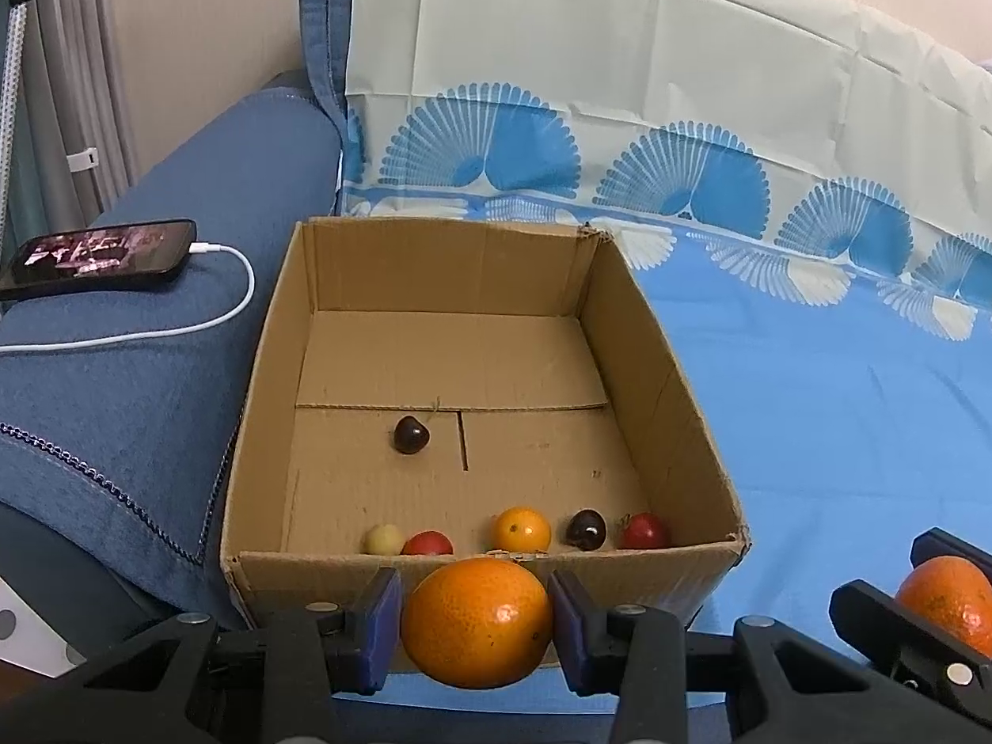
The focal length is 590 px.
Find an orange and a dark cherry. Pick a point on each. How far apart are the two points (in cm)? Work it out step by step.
Orange: at (478, 620), depth ≈ 12.6 cm
Dark cherry: at (588, 530), depth ≈ 38.3 cm
Difference in the image plane ≈ 7.6 cm
Depth difference = 38.3 − 12.6 = 25.7 cm
Distance = √(difference in the image plane² + depth difference²) = √(7.6² + 25.7²) = 26.8 cm
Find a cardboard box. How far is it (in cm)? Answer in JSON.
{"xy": [522, 340], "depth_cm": 53.9}
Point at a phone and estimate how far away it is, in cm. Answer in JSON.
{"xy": [139, 255], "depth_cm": 34.6}
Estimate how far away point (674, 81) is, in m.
0.64
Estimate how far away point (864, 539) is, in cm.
44.6
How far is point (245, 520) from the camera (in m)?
0.29
